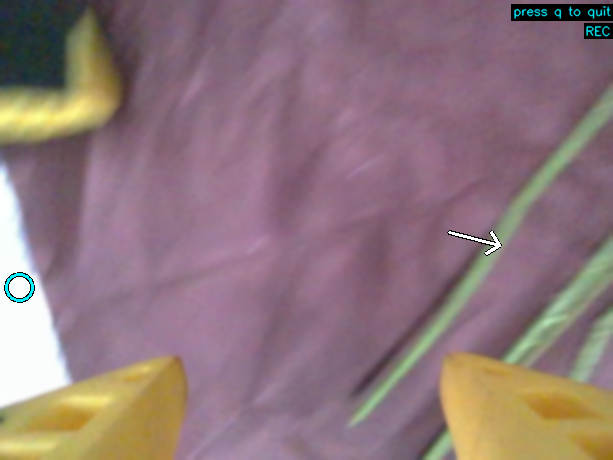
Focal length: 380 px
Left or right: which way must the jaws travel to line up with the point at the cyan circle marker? left
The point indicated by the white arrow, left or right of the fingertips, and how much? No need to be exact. 10 cm to the right
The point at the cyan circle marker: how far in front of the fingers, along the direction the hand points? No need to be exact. 11 cm
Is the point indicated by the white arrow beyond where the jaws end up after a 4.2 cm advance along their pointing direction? yes
